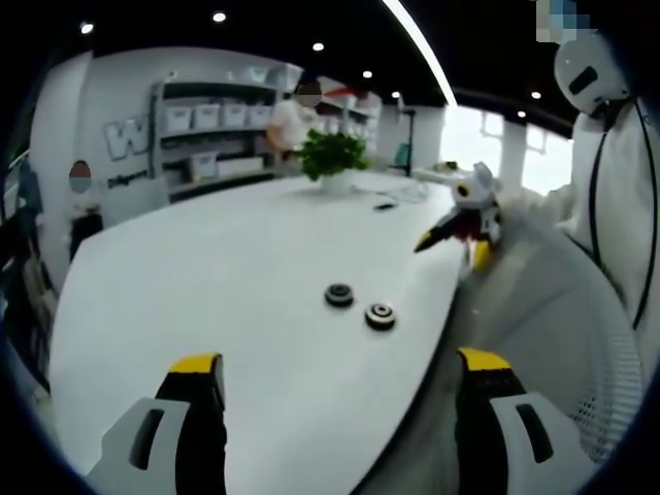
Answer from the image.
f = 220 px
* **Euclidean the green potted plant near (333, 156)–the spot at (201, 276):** 28.6 inches
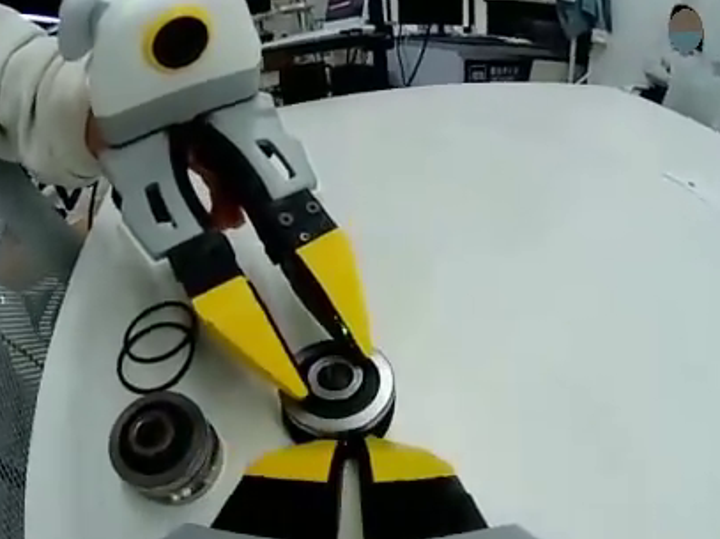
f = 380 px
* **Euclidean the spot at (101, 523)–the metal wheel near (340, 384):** 4.5 inches
